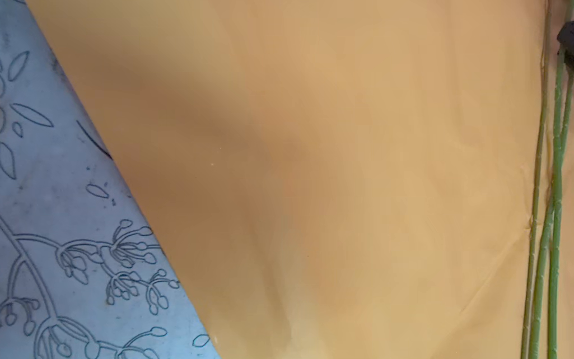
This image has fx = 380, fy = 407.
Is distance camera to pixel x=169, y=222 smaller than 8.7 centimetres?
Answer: No
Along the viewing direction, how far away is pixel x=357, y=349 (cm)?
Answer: Approx. 17.5 centimetres
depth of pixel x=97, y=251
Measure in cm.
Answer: Approx. 13.3 centimetres
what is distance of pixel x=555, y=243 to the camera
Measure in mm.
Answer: Approx. 271 millimetres
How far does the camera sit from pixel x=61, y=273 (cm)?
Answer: Approx. 12.9 centimetres
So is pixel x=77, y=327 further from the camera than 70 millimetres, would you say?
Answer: Yes
